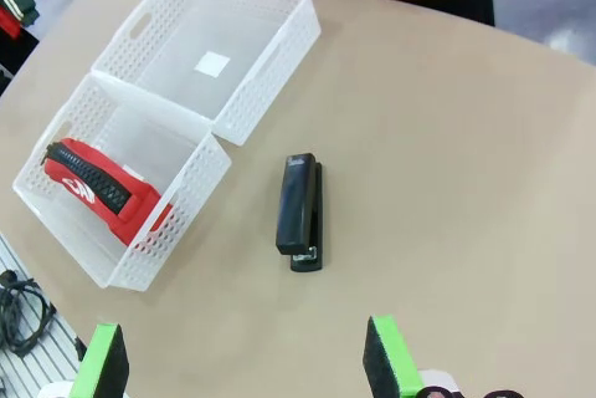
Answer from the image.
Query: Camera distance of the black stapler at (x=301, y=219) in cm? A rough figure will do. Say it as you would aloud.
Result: Forty-two centimetres
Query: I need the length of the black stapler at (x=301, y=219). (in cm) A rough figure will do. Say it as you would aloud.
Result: Twelve centimetres
